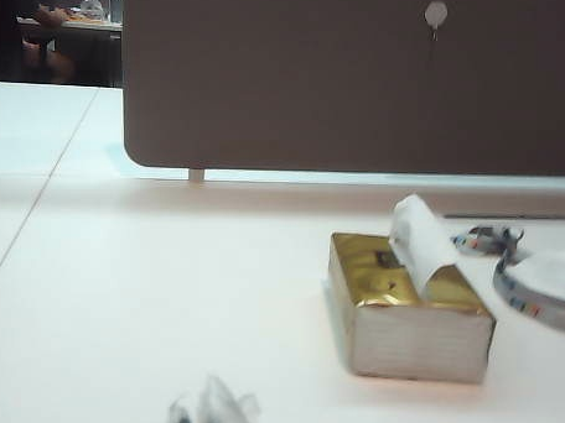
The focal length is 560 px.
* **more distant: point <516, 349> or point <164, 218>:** point <164, 218>
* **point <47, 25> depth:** 117.1in
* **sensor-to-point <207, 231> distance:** 24.7in
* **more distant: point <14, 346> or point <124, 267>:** point <124, 267>
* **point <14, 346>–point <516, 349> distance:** 15.4in
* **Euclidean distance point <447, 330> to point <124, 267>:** 11.7in
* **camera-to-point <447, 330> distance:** 16.0in
